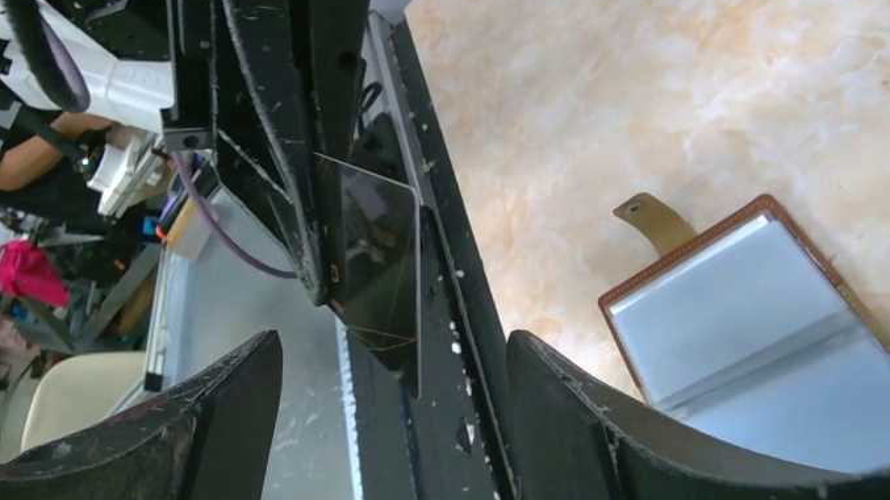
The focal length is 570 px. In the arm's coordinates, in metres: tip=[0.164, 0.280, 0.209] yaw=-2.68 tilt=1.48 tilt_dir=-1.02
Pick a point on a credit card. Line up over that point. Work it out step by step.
Credit card: pixel (377, 274)
Going straight down, the gripper lands at: (691, 467)
Gap right in the image ≈ -0.009 m
Gap up in the image ≈ 0.025 m
Image right, in the arm's axes = (cos(yaw), sin(yaw)) = (cos(-2.68), sin(-2.68)) = (-0.895, -0.445)
Image up, in the arm's axes = (-sin(yaw), cos(yaw)) = (0.445, -0.895)
Move = gap right × image right + gap up × image up = -0.009 × (-0.895, -0.445) + 0.025 × (0.445, -0.895) = (0.019, -0.018) m
Target = tip + move = (0.164, 0.280) + (0.019, -0.018) = (0.183, 0.262) m
Distance to move = √(0.019² + (-0.018)²) = 0.026 m
Lined up before moving (within 0.02 m)? 0.026 ≥ 0.02, so no
